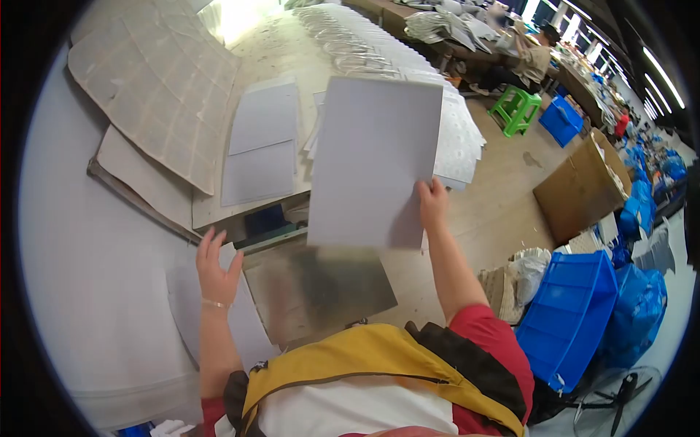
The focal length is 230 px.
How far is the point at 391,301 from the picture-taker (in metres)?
0.519

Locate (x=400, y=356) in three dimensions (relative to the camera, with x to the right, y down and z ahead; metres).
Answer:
(0.049, 0.175, 0.233)

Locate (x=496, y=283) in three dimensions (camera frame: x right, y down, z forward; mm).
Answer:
(812, 416, 1122)

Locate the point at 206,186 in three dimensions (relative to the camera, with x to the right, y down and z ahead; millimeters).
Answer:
(-528, -94, 634)

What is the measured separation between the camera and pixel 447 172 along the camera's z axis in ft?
2.589

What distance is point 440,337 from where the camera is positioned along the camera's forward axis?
9.22 inches

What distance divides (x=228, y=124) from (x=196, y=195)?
36.6 centimetres

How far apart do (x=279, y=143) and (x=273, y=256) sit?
410mm

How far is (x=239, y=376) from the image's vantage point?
0.795 feet

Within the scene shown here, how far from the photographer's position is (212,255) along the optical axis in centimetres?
32.2

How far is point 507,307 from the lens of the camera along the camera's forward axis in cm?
96.1

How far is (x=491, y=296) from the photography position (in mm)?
1155

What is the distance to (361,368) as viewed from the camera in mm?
229

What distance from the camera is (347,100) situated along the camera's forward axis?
1.946 feet
